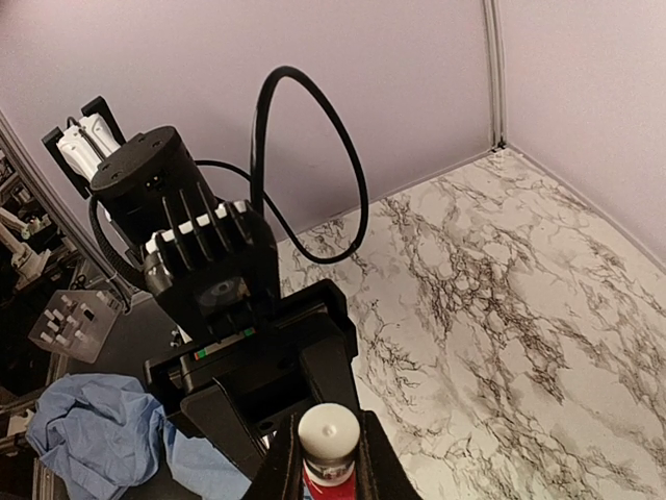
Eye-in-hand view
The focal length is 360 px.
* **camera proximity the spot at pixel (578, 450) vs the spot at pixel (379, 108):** the spot at pixel (578, 450)
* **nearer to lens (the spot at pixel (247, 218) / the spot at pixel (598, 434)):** the spot at pixel (247, 218)
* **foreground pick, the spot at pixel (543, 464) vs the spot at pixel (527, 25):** the spot at pixel (543, 464)
